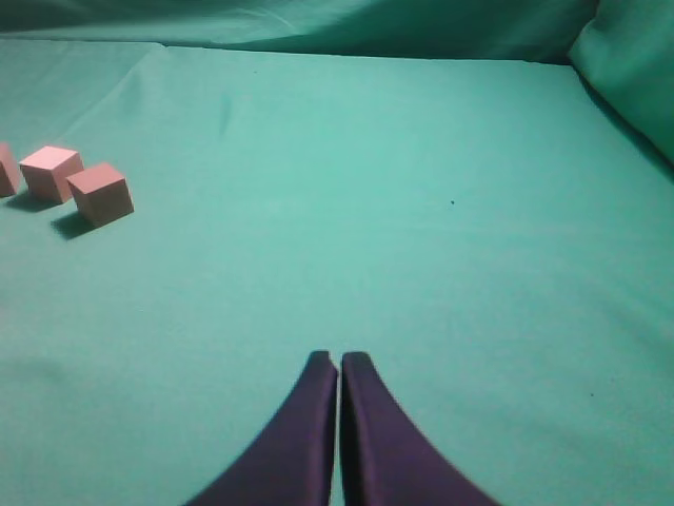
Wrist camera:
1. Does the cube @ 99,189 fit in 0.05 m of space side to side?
Yes.
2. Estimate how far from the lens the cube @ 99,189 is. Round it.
0.36 m.
